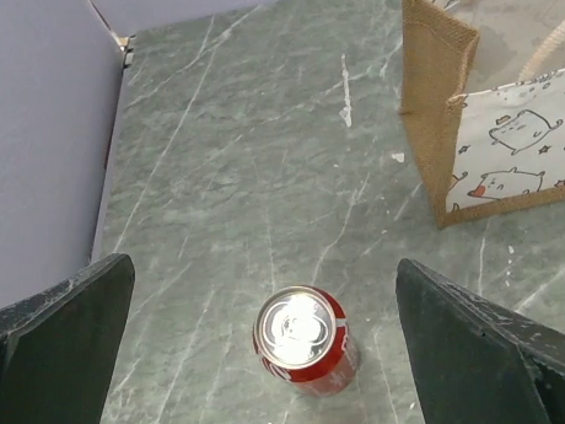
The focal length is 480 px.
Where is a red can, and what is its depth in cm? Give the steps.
Pixel: (302, 342)
Opposite edges: (261, 358), (347, 327)
Span in pixels = √((347 - 261)² + (358 - 327)²) = 91 px
Actual span ≈ 6.0 cm
Depth = focal length × actual span / span in pixels = 480 × 6.0 / 91 = 31.6 cm
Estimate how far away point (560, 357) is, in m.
0.076
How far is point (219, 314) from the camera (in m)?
0.451
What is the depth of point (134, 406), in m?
0.430
